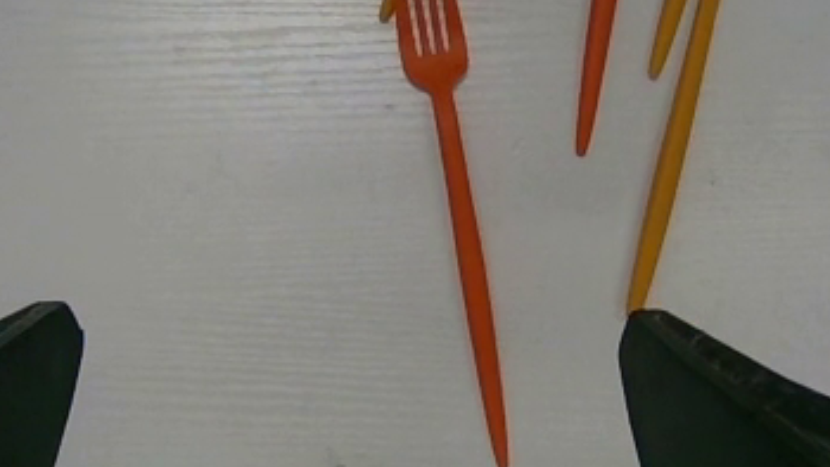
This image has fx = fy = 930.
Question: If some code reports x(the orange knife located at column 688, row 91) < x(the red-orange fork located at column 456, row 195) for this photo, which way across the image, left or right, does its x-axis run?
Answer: left

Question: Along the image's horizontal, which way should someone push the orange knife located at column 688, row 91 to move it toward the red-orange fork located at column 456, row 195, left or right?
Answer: left

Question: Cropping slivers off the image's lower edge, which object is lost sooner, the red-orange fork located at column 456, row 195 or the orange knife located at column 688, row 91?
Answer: the red-orange fork

